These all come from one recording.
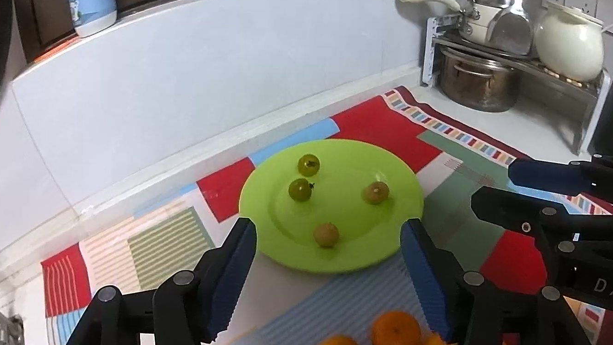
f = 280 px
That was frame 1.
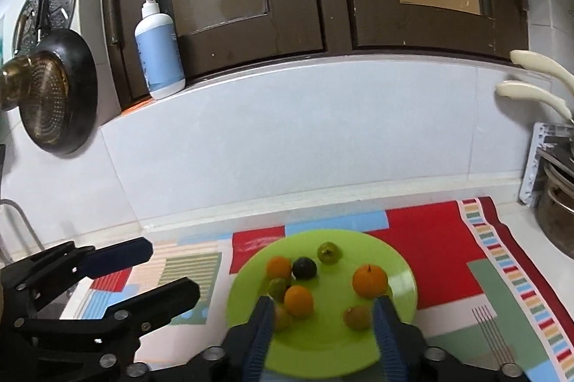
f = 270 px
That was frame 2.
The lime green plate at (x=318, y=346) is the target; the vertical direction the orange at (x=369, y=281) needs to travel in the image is down.
